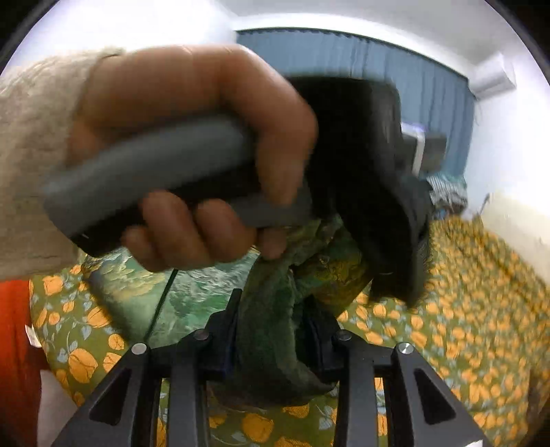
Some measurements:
Depth estimate for pixel column 264, row 382, please. Answer in inches. 3.4 inches
Is the distance from the camera to pixel column 228, row 334 smaller than the distance from the camera to pixel column 349, row 320? Answer yes or no. Yes
Roughly how far is pixel column 438, row 289 from pixel column 228, row 334 in the actual scene? Answer in inches. 26.5 inches
Which is nearer in depth, pixel column 452, row 204 or pixel column 438, row 289? Pixel column 438, row 289
Estimate how far from the lens pixel column 141, row 362 is. Answer in inches. 2.4 inches
Using depth, how far is pixel column 264, row 382 from pixel column 452, row 204? Answer in inches. 101.4 inches
For the log: distance between pixel column 141, row 362 and pixel column 260, row 393? Answer in inches. 2.5 inches
From where this photo was taken, how far away is pixel column 260, row 393? Answer in inches. 3.5 inches
